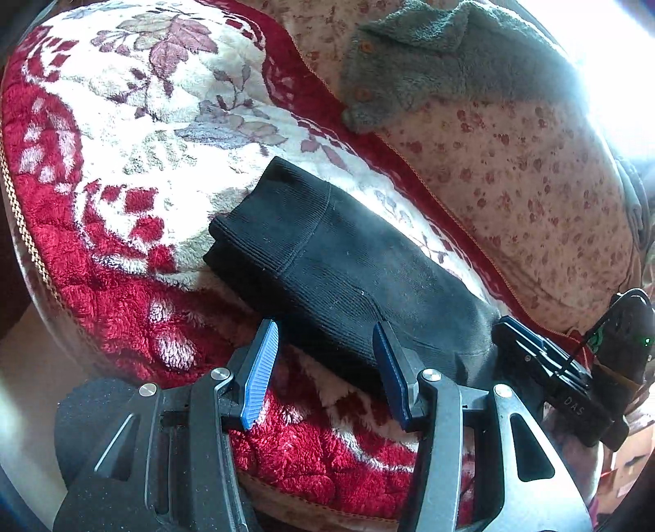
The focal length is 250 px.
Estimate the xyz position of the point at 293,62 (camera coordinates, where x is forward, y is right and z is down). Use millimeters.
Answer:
(351, -58, -383)

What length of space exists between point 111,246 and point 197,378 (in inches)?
4.14

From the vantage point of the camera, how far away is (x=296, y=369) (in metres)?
0.151

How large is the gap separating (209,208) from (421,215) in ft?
1.008

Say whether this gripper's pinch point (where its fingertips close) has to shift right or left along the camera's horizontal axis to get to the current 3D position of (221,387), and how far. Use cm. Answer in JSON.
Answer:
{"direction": "left", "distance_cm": 3.3}

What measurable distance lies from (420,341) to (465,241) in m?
0.346

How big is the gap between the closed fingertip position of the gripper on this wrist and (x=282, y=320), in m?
0.026

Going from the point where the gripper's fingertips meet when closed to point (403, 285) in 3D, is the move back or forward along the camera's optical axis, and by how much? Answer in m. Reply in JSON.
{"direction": "forward", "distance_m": 0.064}

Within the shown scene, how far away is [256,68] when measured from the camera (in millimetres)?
290

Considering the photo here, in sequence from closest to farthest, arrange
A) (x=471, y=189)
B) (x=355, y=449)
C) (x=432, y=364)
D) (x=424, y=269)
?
(x=355, y=449)
(x=432, y=364)
(x=424, y=269)
(x=471, y=189)

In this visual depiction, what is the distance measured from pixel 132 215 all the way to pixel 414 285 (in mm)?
230

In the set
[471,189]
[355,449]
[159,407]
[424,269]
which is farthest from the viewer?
[471,189]

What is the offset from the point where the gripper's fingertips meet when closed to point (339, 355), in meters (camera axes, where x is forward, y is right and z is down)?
(0.005, 0.009, 0.015)

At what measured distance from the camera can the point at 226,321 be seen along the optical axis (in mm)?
143

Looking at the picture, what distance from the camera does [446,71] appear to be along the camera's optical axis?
1.078 ft

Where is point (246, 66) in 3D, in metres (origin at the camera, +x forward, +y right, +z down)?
(0.272, -0.115, -0.298)

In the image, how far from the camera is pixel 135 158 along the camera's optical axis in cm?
16.6

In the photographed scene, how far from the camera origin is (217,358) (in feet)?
0.428

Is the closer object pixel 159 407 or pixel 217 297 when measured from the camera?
pixel 159 407

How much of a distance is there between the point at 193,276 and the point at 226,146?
14.8 cm

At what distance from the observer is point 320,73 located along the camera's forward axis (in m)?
0.390

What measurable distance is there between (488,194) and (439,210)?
129 mm

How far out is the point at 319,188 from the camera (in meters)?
0.184

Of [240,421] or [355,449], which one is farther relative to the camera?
[355,449]

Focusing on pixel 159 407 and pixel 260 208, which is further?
pixel 260 208

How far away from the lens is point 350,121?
39.2 centimetres

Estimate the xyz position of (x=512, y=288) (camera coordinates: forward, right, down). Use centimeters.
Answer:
(48.8, 46.1, 5.1)
